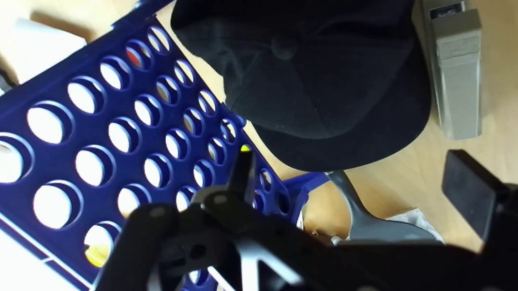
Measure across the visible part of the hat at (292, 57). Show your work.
True size ≈ 19.4 cm
Opposite edges: (199, 57), (423, 57)
Size in pixels = 423 - 199 = 224 px
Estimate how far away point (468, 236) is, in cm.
44.3
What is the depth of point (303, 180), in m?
0.427
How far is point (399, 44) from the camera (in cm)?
24.7
